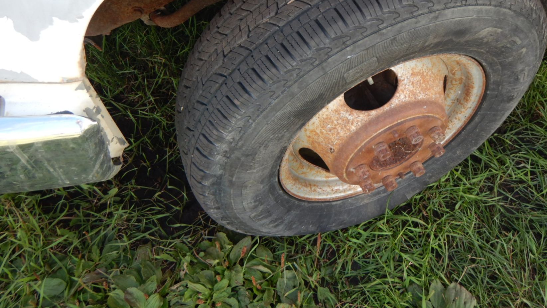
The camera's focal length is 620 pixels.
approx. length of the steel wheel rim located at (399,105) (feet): 1.5
